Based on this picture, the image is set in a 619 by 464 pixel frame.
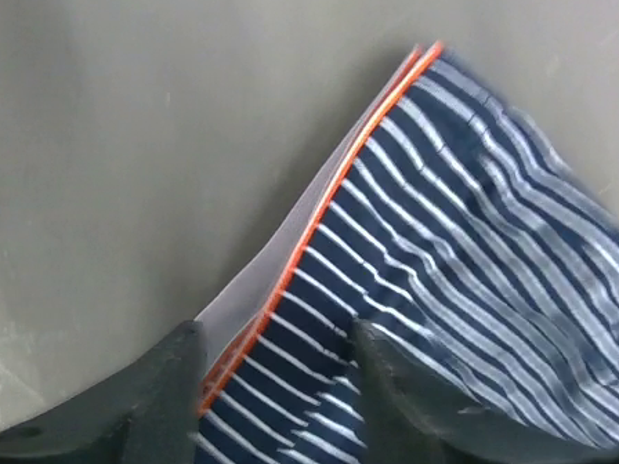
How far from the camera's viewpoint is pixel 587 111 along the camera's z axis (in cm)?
18.3

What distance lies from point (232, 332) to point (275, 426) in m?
0.031

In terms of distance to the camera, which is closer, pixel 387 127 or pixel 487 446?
pixel 487 446

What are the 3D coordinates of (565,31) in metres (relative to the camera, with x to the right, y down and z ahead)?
(0.079, -0.062, 0.177)

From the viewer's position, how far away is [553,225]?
0.170 metres

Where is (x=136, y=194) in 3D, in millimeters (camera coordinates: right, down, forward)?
(-47, -10, 144)

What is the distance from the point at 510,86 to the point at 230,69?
8.7 cm

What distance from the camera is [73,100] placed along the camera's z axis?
0.137 metres

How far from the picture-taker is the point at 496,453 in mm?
61

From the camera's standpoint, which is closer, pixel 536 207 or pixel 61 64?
pixel 61 64

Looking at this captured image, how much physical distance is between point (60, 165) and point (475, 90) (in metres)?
0.116

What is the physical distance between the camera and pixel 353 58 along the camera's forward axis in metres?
0.157

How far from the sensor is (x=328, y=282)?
0.510ft

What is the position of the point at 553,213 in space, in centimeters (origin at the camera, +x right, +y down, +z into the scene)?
(7.4, -0.5, 17.0)

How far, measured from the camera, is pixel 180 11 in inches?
5.60

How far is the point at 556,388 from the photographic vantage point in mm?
179

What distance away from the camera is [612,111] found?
0.186 meters

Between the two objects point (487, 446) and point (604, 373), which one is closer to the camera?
point (487, 446)

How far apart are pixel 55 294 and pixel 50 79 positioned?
56mm

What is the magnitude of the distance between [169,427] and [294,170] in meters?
0.080

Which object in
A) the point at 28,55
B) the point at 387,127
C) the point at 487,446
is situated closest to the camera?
the point at 487,446

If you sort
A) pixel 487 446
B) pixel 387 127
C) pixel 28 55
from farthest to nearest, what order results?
pixel 387 127 > pixel 28 55 > pixel 487 446

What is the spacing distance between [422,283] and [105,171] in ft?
0.317
